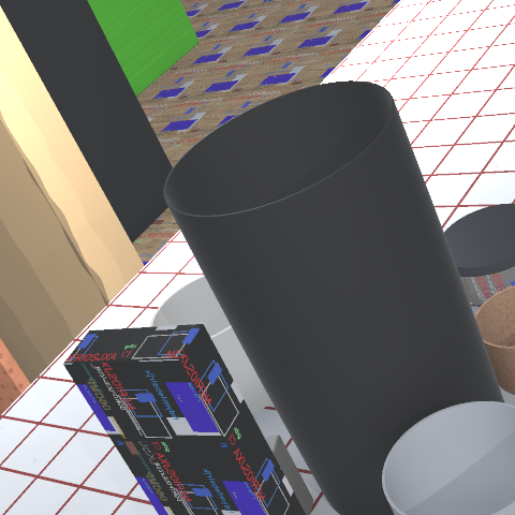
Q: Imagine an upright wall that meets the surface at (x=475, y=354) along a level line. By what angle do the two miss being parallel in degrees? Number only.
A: 1
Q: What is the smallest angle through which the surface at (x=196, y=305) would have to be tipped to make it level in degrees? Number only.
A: 87
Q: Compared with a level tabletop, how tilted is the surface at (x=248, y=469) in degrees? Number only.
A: 90
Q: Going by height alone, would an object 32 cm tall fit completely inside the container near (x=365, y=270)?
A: no
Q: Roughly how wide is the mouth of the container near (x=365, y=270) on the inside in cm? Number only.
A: 13
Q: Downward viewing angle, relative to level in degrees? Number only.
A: 28
